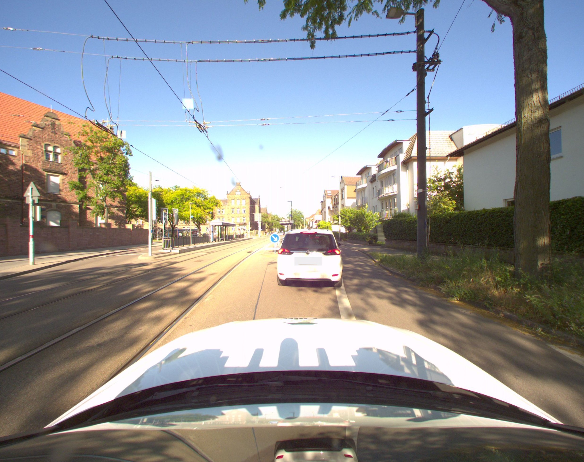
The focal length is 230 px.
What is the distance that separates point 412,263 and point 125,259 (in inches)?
612

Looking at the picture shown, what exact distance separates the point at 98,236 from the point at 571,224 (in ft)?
108

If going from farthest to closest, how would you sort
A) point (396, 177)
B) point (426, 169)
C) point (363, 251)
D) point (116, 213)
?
point (116, 213) > point (396, 177) > point (363, 251) > point (426, 169)

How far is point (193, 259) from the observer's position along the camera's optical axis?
1358 cm

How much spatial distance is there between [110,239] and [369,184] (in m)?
33.8

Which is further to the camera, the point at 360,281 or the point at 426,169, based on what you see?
the point at 426,169

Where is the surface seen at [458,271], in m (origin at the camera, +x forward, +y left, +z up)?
(5.80, -4.26, -1.01)

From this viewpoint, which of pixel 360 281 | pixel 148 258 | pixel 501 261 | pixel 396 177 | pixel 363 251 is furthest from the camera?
pixel 396 177

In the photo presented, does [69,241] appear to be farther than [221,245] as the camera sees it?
No

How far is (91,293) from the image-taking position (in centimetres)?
626

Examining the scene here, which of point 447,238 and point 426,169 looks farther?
point 447,238

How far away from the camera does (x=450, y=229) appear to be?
1122 centimetres

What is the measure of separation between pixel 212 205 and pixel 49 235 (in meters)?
39.3

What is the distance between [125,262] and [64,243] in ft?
41.8

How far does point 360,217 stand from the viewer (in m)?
27.7

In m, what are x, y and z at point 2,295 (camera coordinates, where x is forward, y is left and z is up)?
(6.31, 7.78, -1.70)

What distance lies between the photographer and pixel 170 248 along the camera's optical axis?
58.5 ft

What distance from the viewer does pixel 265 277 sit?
301 inches

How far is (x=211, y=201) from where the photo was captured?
58455 millimetres

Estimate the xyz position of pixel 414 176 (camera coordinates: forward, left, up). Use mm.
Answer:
(23244, -12552, 5493)

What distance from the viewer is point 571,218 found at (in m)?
6.34

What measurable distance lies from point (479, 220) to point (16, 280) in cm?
1811

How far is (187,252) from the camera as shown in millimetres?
18834
